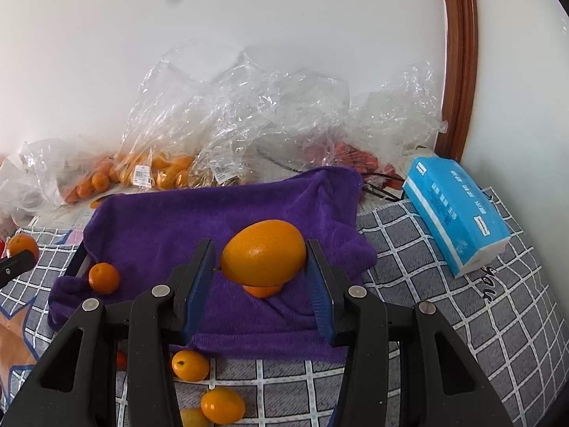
Prompt: which of the smooth orange fruit located at x=266, y=253 and the purple towel located at x=146, y=234 does the camera see from farther away
Response: That's the purple towel.

Prompt: How wide is the smooth orange fruit located at x=266, y=253, so I know how far to open the claw? In cm, please.
Response: 4.0 centimeters, roughly.

